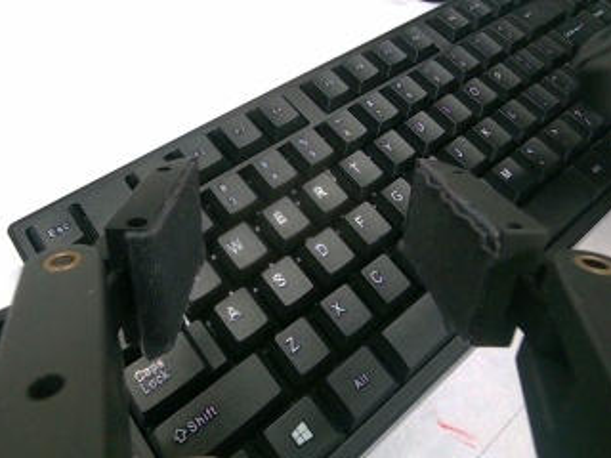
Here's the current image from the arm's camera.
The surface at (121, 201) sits 14.5 centimetres from the camera.
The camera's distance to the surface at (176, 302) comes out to 8.7 centimetres.
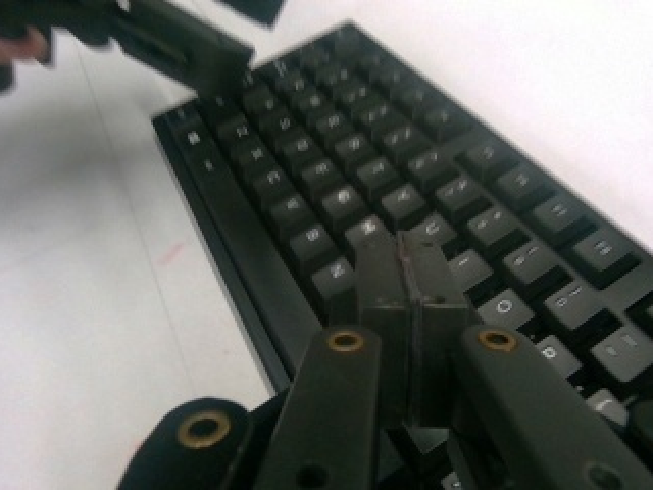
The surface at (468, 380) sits 6.5 centimetres from the camera.
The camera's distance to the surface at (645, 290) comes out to 13.2 centimetres.
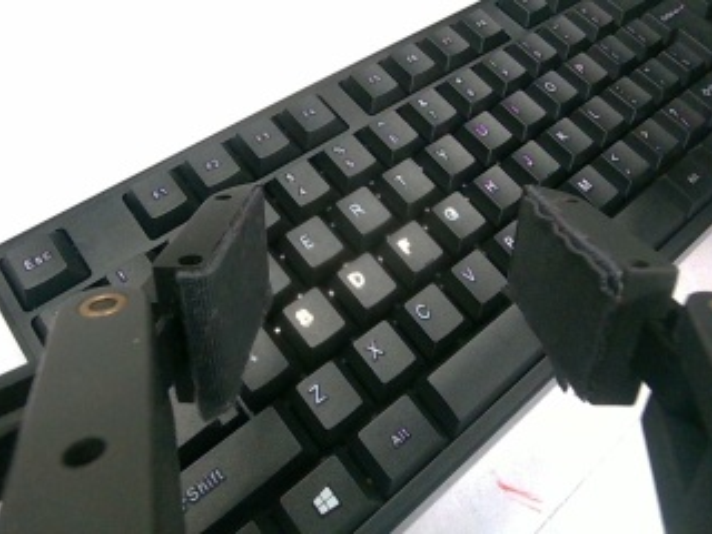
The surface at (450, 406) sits 12.7 centimetres from the camera.
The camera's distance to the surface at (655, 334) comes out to 7.3 centimetres.
